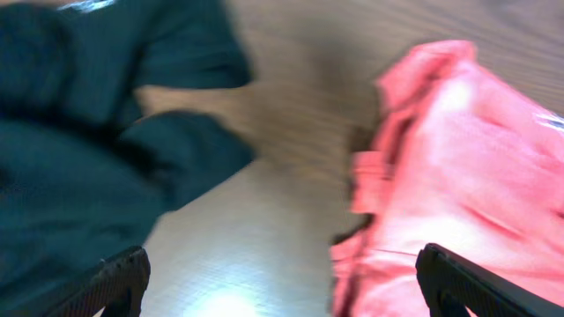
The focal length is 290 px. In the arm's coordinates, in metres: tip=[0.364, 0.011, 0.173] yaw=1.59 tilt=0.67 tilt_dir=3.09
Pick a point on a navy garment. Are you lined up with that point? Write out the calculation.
Navy garment: at (102, 168)
Where the gripper would land, going straight down: (271, 234)
Gap right in the picture: about -0.139 m
Gap up in the picture: about 0.052 m
Picture right, in the arm's axes = (cos(yaw), sin(yaw)) = (cos(1.59), sin(1.59)) = (-0.019, 1.000)
Picture up, in the arm's axes = (-sin(yaw), cos(yaw)) = (-1.000, -0.019)
Move = gap right * picture right + gap up * picture up = -0.139 * (-0.019, 1.000) + 0.052 * (-1.000, -0.019) = (-0.049, -0.140) m
Goal = tip + move = (0.364, 0.011) + (-0.049, -0.140) = (0.315, -0.129) m
Distance to move = sqrt((-0.049)^2 + (-0.140)^2) = 0.148 m
Lined up (within 0.02 m)? 0.148 >= 0.02, so no
